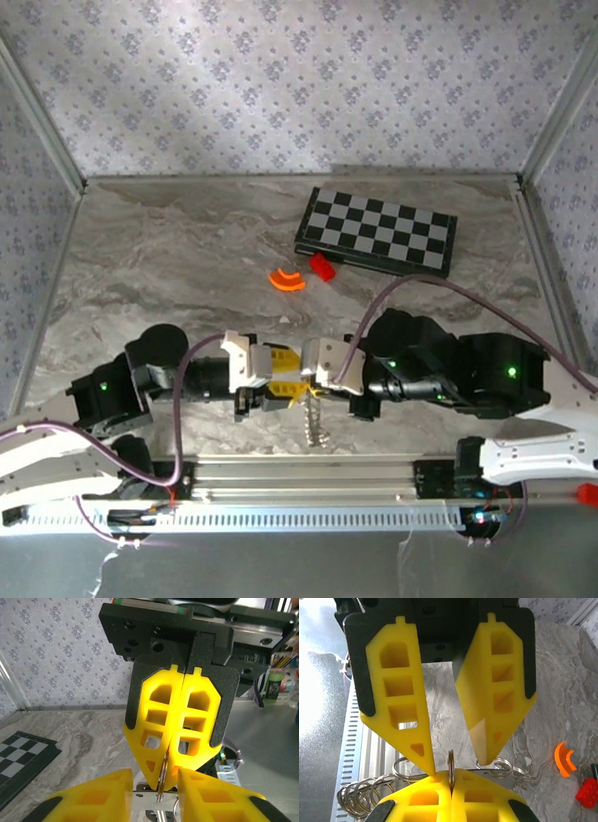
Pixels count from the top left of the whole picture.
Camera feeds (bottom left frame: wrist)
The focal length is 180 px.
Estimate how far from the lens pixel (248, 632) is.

Around 9.8 cm.

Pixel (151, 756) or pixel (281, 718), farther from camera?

Pixel (281, 718).

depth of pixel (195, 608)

Around 10.3 cm.

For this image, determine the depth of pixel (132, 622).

Around 9.8 cm.

